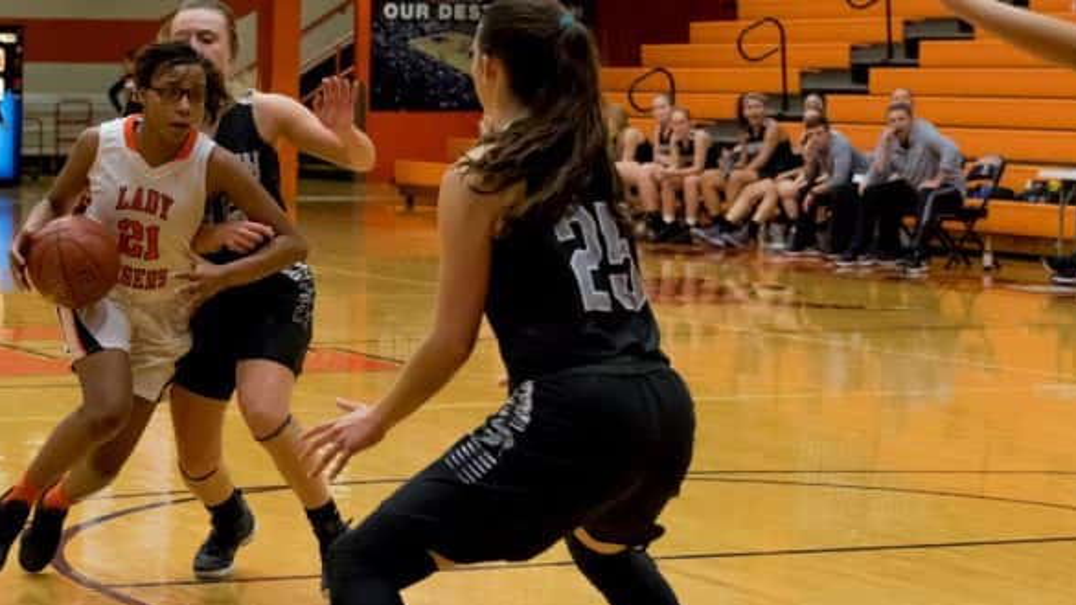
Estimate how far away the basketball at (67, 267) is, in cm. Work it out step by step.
Opposite edges: (25, 263), (121, 262)
Real size: about 25.7 cm
Size in the image = sqrt((121 - 25)^2 + (263 - 262)^2) = 96 px
Focal length: about 2330 px
Depth = focal length * real size / size in the image = 2330 * 25.7 / 96 = 623.8 cm
